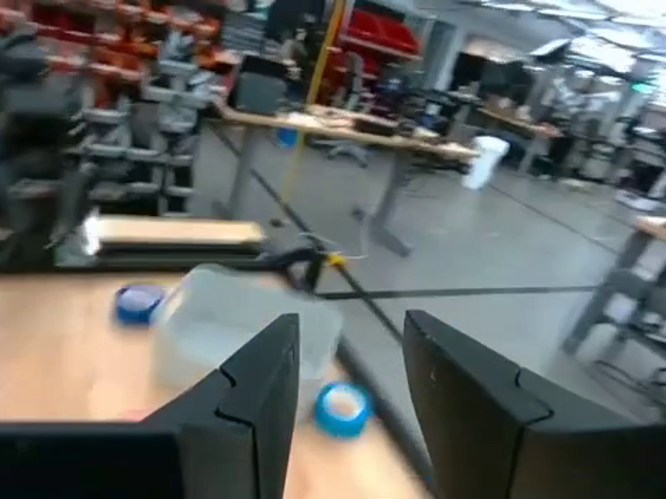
Which is closer to where the photo was taken from, the surface at [196, 40] or the surface at [328, 275]? Use a full sentence. Checking the surface at [196, 40] against the surface at [328, 275], the one with less depth is the surface at [196, 40].
Any idea how far the surface at [196, 40] is from the surface at [568, 203]? Answer in cm. Use a full sentence. The Euclidean distance from the surface at [196, 40] to the surface at [568, 203] measures 478 cm.
What depth does the camera see the surface at [360, 305] at? Answer in cm. Use a full sentence. From where the picture was taken, the surface at [360, 305] is about 237 cm away.
Of the surface at [568, 203] and the surface at [643, 291], which sits deeper in the scene? Use a full sentence. As for the surface at [568, 203] and the surface at [643, 291], the farther away is the surface at [568, 203].
Give me the range from the camera to the surface at [497, 456]. Answer in cm. Use a full sentence. The z-distance from the camera to the surface at [497, 456] is 6 cm.
How far is the surface at [328, 275] away from the surface at [497, 456]? Answer in cm. Use a full sentence. Measured point to point, the surface at [328, 275] and the surface at [497, 456] are 250 cm apart.
Looking at this photo, what's the depth of the surface at [650, 412]? Answer in cm. Use a full sentence. The camera sees the surface at [650, 412] at a depth of 228 cm.
